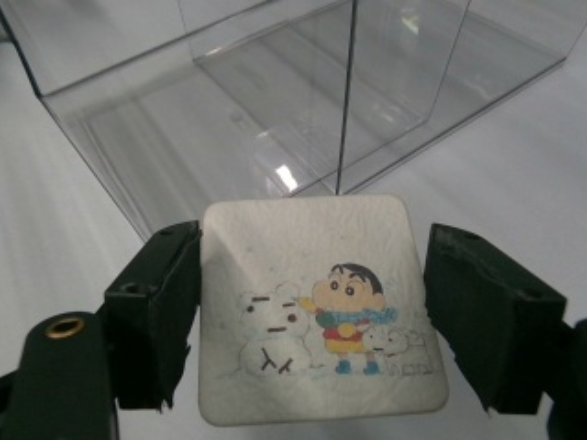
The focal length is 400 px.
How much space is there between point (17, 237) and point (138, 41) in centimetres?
18.0

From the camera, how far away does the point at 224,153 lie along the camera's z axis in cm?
22.3

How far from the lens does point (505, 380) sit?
6.8 cm

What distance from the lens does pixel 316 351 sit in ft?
0.279

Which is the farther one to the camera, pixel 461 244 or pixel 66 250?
pixel 66 250

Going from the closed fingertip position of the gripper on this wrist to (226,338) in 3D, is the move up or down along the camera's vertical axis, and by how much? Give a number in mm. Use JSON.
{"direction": "down", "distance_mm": 19}

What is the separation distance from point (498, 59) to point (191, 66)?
202 millimetres

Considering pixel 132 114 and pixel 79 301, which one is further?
pixel 132 114

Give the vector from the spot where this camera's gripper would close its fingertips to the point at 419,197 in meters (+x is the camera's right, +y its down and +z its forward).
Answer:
(0.059, -0.018, 0.089)

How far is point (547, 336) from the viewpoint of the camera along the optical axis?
0.214 ft

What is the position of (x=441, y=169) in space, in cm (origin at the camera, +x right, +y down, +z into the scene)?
(7.7, -2.6, 21.2)

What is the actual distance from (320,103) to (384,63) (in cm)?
5.7

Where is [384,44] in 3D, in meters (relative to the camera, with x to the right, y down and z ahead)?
(0.062, -0.120, 0.275)

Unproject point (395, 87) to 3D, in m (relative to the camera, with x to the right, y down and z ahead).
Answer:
(0.063, -0.082, 0.249)

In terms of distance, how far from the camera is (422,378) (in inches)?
3.26

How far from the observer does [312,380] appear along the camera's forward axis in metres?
0.082

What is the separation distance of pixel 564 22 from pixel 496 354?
29.8cm

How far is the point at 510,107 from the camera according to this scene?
23.7cm

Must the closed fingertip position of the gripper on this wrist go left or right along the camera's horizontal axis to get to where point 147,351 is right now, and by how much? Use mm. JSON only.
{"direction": "left", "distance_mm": 27}

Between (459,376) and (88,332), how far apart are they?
0.133m

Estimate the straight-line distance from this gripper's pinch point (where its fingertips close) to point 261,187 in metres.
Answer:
0.099

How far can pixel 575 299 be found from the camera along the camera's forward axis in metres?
0.169

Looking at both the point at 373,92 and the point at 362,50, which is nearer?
the point at 373,92

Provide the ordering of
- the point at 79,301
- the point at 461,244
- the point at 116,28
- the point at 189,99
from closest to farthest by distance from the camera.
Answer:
the point at 461,244 < the point at 79,301 < the point at 189,99 < the point at 116,28

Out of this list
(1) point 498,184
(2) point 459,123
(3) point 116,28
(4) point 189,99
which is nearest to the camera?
(1) point 498,184

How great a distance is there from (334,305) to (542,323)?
0.040m

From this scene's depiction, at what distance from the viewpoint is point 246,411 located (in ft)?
0.260
